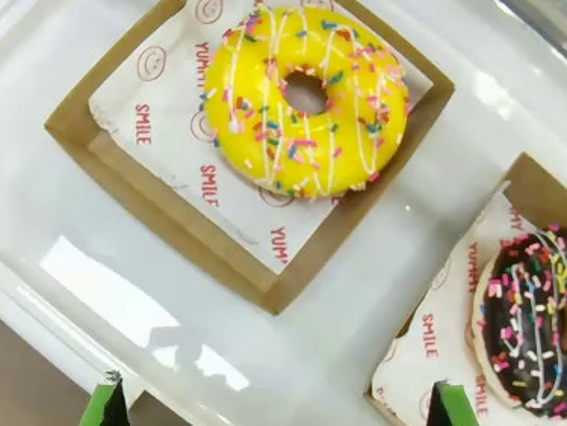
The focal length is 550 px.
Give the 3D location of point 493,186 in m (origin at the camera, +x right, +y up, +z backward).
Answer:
(0.112, 0.015, -0.279)

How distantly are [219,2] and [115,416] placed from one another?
215mm

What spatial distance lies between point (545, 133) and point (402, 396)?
0.171 metres

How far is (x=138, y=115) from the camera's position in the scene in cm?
25.7

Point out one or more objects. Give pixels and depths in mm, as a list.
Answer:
- chocolate sprinkled donut (560,321): 235 mm
- yellow sprinkled donut (310,101): 256 mm

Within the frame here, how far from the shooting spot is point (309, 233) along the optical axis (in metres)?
0.257

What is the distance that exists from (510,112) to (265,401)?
0.206 metres

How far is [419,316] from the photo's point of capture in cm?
24.9

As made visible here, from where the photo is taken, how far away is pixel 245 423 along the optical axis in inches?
9.20

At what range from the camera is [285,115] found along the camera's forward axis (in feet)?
0.767

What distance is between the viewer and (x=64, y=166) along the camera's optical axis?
246 mm

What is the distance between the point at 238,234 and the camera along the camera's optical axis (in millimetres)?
251

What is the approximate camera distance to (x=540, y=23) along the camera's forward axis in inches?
11.62

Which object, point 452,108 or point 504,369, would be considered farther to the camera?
point 452,108

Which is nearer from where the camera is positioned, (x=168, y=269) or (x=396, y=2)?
(x=168, y=269)

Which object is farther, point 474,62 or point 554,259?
point 474,62

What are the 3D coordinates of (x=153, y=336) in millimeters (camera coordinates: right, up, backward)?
(-58, -55, -236)

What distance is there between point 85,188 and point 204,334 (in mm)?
88
